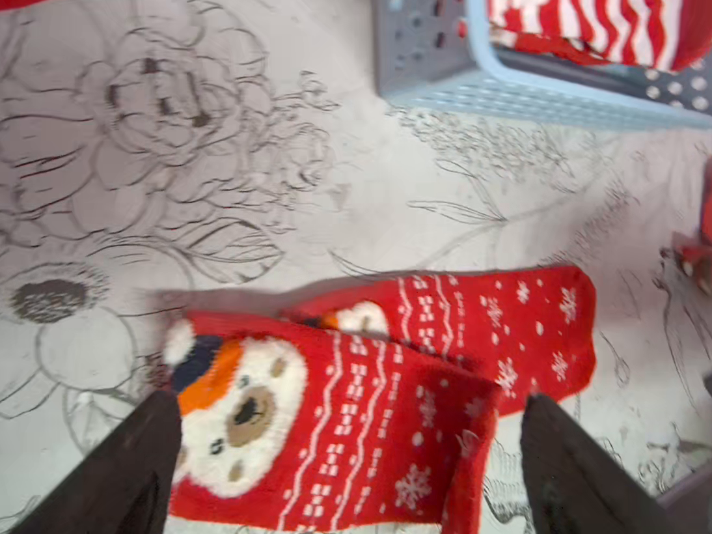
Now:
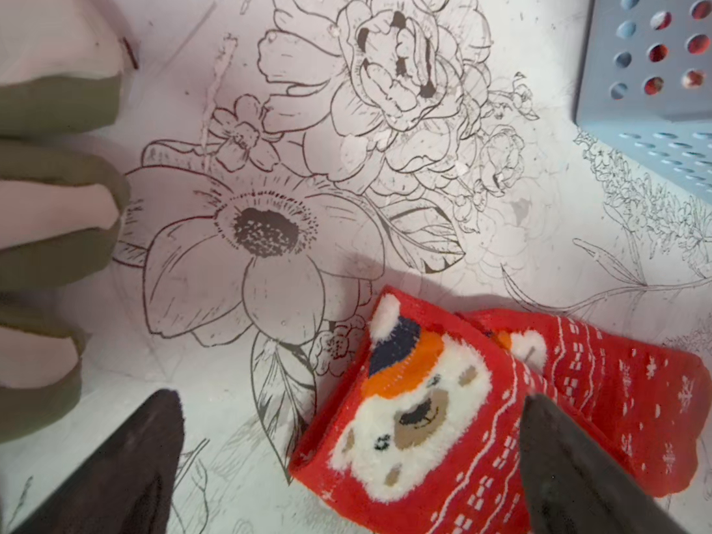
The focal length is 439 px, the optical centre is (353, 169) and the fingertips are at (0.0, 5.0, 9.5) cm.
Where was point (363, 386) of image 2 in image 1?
[179, 405]
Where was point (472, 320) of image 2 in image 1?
[292, 312]
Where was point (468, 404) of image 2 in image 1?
[291, 390]
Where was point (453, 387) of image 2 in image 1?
[267, 381]
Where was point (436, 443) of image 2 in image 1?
[274, 431]
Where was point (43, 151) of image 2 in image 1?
out of view
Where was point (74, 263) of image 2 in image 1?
out of view
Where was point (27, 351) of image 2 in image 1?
out of view
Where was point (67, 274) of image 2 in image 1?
out of view
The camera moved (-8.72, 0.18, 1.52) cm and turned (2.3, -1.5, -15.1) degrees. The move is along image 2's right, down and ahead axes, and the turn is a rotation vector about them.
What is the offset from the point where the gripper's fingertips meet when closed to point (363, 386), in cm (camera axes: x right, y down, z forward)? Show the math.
In image 1: (179, 405)
Lens distortion: small
Without the rotation = (179, 405) rotated by (-2.3, 1.5, 15.1) degrees = (131, 372)
Shift in x = 131 - 363 = -232 px
Pixels from centre = 131 - 353 = -222 px
Depth = (focal length * move right - pixels from centre * move ahead) / shift = (439 * (-8.72) - (-222) * 1.52) / (-232) = (-3828.08 - (-337.44)) / (-232) = -3490.64 / (-232) = 15.0 cm
Right of the camera ≈ 0.4 cm
Down from the camera ≈ 7.0 cm
Offset = (right, down, depth) - fingertips = (0.4, 7.0, 15.0) - (0.0, 5.0, 9.5) = (0.4, 2.0, 5.5) cm
Would closing now pinch that exact spot? no
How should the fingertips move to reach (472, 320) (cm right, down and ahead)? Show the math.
In image 1: (292, 312)
Lens distortion: small
Without the rotation = (292, 312) rotated by (-2.3, 1.5, 15.1) degrees = (265, 311)
Shift in x = 265 - 472 = -207 px
Pixels from centre = 265 - 353 = -88 px
Depth = (focal length * move right - pixels from centre * move ahead) / shift = (439 * (-8.72) - (-88) * 1.52) / (-207) = (-3828.08 - (-133.76)) / (-207) = -3694.32 / (-207) = 17.8 cm
Right of the camera ≈ 4.9 cm
Down from the camera ≈ 5.8 cm
Offset = (right, down, depth) - fingertips = (4.9, 5.8, 17.8) - (0.0, 5.0, 9.5) = (4.9, 0.8, 8.3) cm
Would closing now pinch that exact spot? no
